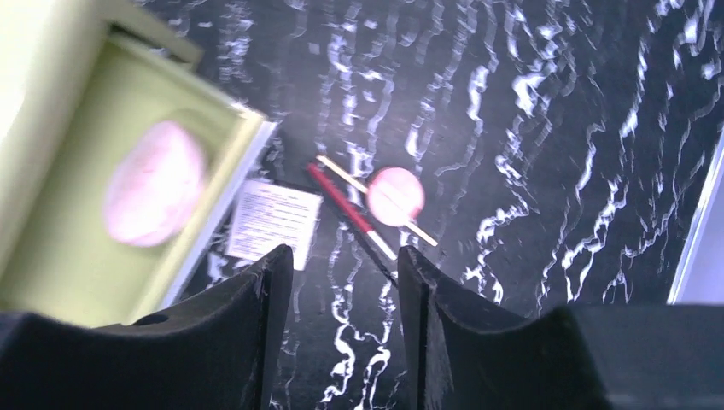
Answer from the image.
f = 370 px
1. Could a parallel gripper set to 20 cm close around the larger disc at (154, 195)? Write 1 for yes and 0 for no.
1
2. Now determine: the smaller disc at (395, 195) or the larger disc at (154, 195), which is farther from the camera? Answer in a sentence.
From the camera's viewpoint, the farther of the smaller disc at (395, 195) and the larger disc at (154, 195) is the smaller disc.
3. Say the depth of the stick at (346, 209). A rough figure will do. Answer in a sentence.
The depth of the stick at (346, 209) is 38 cm.
4. Give the depth of the packet at (275, 218) relative to the camera. A rough figure will do. Answer in a sentence.
Along the camera's viewing axis, the packet at (275, 218) is 37 cm out.
